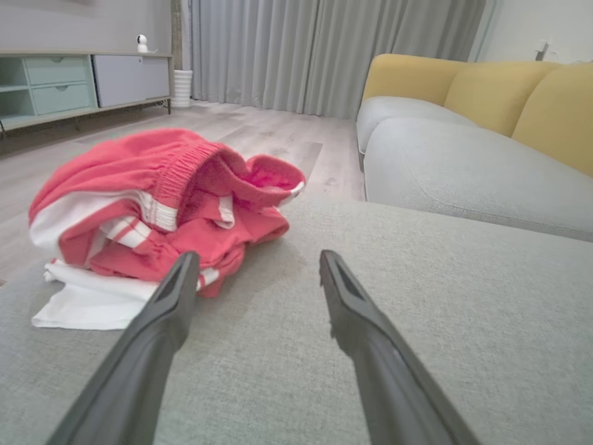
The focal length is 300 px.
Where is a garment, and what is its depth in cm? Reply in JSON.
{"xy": [160, 196], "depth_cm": 18.9}
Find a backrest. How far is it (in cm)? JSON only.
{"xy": [585, 121], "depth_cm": 92.9}
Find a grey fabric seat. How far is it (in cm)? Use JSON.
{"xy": [448, 169], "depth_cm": 69.1}
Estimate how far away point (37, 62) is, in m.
1.512
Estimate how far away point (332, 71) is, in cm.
332.7
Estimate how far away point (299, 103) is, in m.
3.548
